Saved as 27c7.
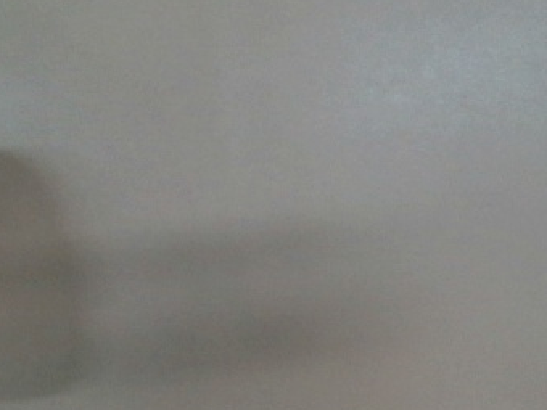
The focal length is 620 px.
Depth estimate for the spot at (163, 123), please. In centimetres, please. approximately 62cm
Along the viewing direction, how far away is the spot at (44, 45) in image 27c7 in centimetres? approximately 63cm
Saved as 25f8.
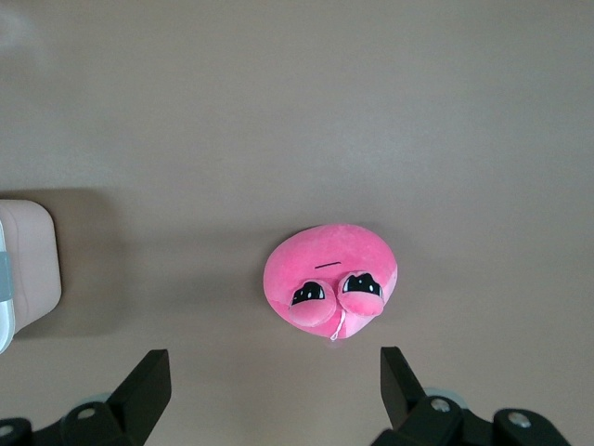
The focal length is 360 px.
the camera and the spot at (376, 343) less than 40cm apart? no
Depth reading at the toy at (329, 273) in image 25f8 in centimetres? approximately 45cm
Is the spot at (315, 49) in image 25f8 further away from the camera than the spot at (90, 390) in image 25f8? no
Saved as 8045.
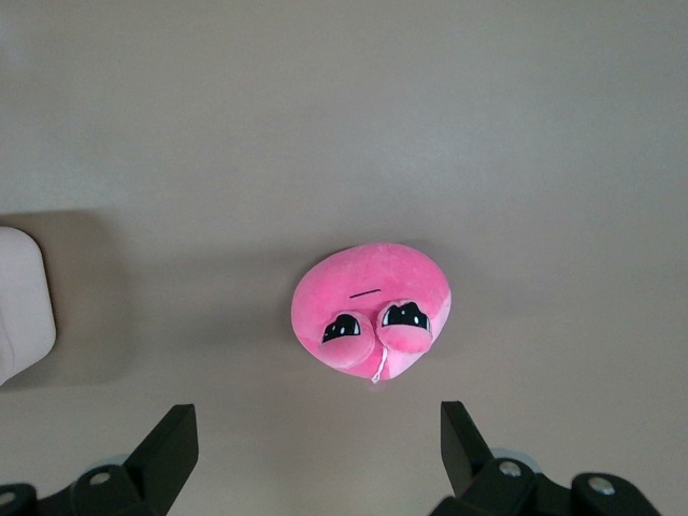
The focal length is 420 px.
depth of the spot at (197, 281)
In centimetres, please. approximately 59cm
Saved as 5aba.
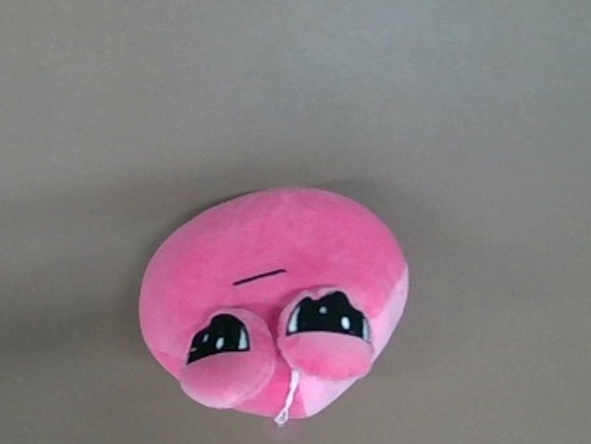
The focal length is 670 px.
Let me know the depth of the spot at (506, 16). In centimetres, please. approximately 51cm
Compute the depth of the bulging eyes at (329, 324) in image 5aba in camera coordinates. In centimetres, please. approximately 37cm
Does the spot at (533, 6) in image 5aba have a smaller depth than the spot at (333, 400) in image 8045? yes
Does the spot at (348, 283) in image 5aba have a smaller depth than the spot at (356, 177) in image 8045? yes
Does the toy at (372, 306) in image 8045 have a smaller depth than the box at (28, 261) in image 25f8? yes
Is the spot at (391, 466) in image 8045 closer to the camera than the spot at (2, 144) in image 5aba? no
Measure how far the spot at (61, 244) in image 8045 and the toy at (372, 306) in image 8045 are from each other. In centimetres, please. approximately 46cm
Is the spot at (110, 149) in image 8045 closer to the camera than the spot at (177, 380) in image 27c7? yes
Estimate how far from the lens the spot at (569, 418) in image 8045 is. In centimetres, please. approximately 59cm
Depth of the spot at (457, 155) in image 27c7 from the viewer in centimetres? approximately 58cm
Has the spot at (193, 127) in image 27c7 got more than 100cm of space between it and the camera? no
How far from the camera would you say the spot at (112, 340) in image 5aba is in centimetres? approximately 56cm
